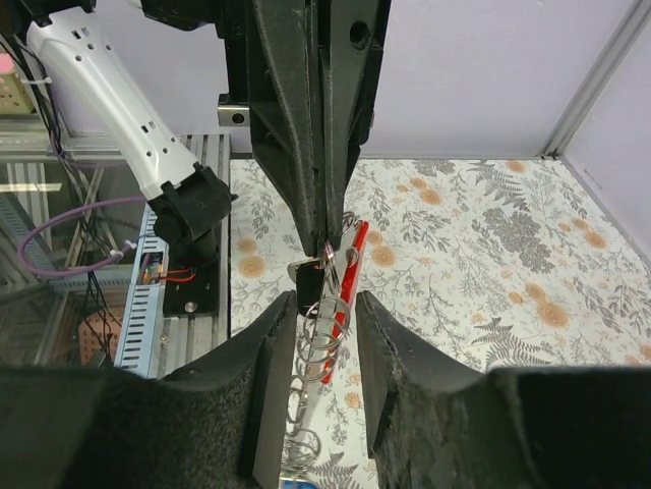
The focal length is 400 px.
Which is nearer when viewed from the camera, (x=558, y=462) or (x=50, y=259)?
(x=558, y=462)

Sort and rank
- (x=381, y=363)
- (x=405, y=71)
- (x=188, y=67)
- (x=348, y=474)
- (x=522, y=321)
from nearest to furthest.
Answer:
(x=381, y=363)
(x=348, y=474)
(x=522, y=321)
(x=188, y=67)
(x=405, y=71)

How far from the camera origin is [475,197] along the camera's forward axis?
74.5 cm

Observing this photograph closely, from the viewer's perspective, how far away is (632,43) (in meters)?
0.72

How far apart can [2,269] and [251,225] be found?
40.6 centimetres

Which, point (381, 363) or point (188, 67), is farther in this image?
point (188, 67)

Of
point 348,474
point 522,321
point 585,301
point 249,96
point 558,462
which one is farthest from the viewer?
point 585,301

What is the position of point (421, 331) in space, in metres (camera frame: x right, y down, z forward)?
(0.126, 0.112, 0.542)

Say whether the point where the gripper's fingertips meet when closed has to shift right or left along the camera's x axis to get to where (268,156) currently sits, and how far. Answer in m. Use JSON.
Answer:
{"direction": "left", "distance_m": 0.028}

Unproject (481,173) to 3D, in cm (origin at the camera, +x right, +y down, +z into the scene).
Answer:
(30.6, -15.1, 79.5)

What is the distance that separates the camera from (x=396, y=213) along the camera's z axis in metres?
0.69

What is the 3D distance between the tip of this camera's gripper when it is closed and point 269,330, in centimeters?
4.9

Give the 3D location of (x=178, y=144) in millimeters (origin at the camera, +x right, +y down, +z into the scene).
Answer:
(-172, -120, 453)

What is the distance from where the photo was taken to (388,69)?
2.369 ft

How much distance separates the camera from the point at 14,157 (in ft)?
2.25

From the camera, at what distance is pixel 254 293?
55.0cm

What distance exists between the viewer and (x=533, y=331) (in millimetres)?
565

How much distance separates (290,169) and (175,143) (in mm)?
331

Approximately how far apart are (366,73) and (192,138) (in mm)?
654

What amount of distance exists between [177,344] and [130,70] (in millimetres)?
473

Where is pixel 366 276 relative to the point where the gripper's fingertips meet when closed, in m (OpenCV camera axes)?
(0.056, 0.022, 0.443)

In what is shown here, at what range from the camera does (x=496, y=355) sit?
20.98 inches

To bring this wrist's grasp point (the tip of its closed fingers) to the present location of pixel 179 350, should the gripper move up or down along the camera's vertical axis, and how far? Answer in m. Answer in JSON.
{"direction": "down", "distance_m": 0.105}

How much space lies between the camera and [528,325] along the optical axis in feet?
1.87

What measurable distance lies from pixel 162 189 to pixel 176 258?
130 millimetres

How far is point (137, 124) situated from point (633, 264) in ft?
2.60

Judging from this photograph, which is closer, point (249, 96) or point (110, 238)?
point (249, 96)
